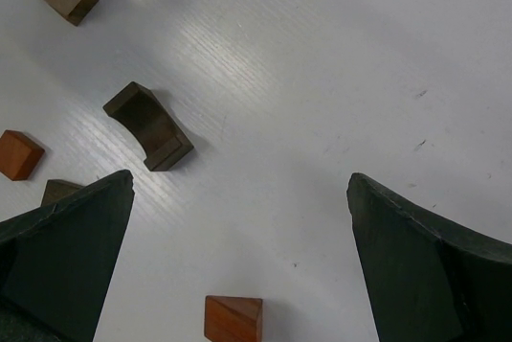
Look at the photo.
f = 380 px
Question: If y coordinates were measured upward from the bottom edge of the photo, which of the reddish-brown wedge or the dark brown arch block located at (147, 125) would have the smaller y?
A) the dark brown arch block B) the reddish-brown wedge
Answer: B

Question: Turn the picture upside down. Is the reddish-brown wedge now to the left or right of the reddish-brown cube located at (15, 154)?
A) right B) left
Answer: B

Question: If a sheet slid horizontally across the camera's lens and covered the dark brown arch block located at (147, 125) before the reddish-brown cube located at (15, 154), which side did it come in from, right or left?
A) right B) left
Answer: A

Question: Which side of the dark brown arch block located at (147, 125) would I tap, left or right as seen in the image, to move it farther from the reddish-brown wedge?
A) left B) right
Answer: B

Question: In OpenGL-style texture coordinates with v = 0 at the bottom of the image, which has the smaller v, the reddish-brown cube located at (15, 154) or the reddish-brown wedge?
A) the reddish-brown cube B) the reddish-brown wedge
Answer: B

